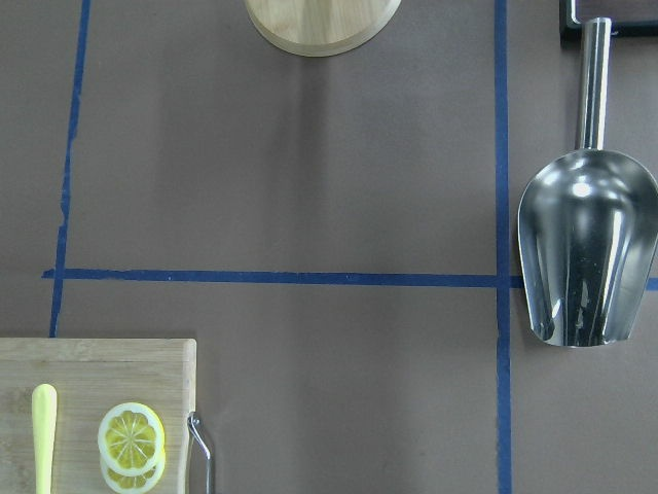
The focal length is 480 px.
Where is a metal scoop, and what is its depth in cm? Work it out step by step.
Pixel: (588, 210)
Edges: (588, 22), (588, 345)
Span in pixels = 345 − 22 = 323 px
True span ≈ 23.7 cm
Depth = focal length × true span ÷ span in pixels = 480 × 23.7 ÷ 323 = 35.2 cm
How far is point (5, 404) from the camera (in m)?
0.427
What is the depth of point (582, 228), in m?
0.354
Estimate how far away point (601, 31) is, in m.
0.337
